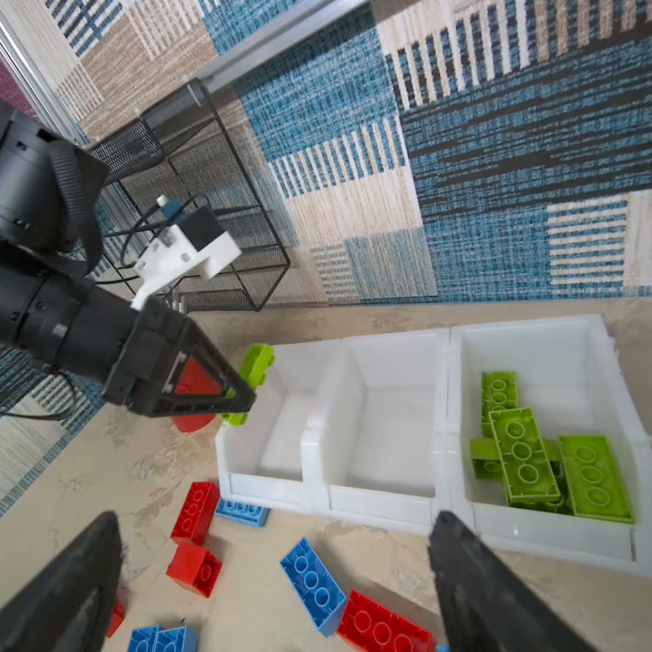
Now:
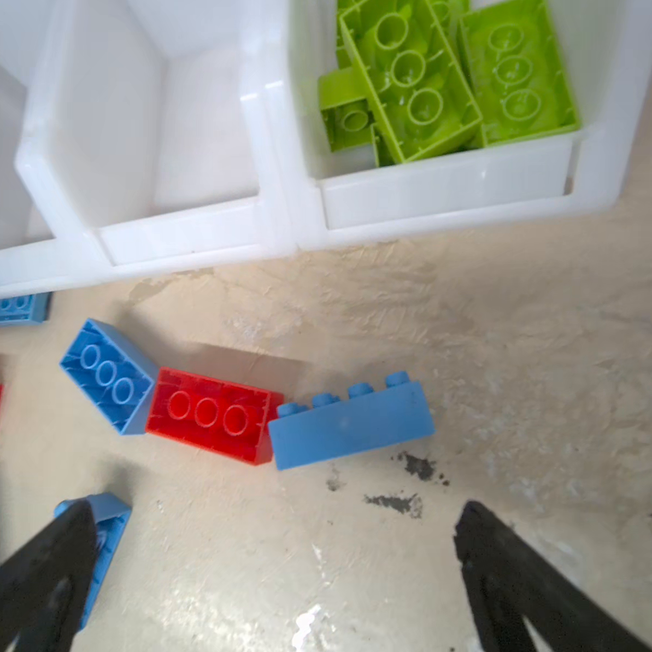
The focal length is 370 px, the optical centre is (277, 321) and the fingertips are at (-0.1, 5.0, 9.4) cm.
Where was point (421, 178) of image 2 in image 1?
[538, 521]
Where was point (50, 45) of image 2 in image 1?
[326, 385]
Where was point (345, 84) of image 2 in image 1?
[487, 448]
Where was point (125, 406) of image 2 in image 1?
[323, 609]
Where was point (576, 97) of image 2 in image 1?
[630, 503]
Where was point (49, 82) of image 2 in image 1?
[323, 402]
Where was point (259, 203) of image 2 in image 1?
[434, 503]
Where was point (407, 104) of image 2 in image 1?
[518, 468]
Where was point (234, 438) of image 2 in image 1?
out of view
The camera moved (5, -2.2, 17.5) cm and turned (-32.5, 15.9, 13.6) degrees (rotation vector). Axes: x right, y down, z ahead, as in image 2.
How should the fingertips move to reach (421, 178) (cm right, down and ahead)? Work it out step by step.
In image 1: (538, 521)
Lens distortion: small, but non-square pixels can throw off triangulation
Depth by eye ≈ 14.5 cm
Right of the camera ≈ 5.7 cm
Down from the camera ≈ -5.3 cm
Offset = (right, down, depth) - fingertips = (5.7, -5.3, 14.5) - (-0.1, 5.0, 9.4) = (5.8, -10.3, 5.1) cm
If I closed now, would that point be between the fingertips? no
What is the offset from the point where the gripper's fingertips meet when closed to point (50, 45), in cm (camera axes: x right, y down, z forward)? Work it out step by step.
In image 1: (326, 385)
Lens distortion: small
Without the rotation = (326, 385) rotated by (32.5, -15.9, -13.6) degrees = (208, 165)
Shift in x = 208 - 50 = 158 px
Pixels from centre = 208 - 277 = -69 px
Depth = (focal length * move right - pixels from centre * move ahead) / shift = (370 * 5 - (-69) * 17.5) / 158 = (1850 - (-1207.5)) / 158 = 3057.5 / 158 = 19.4 cm
Right of the camera ≈ -11.9 cm
Down from the camera ≈ -13.6 cm
Offset = (right, down, depth) - fingertips = (-11.9, -13.6, 19.4) - (-0.1, 5.0, 9.4) = (-11.8, -18.6, 10.0) cm
If I closed now, would that point be between the fingertips? no
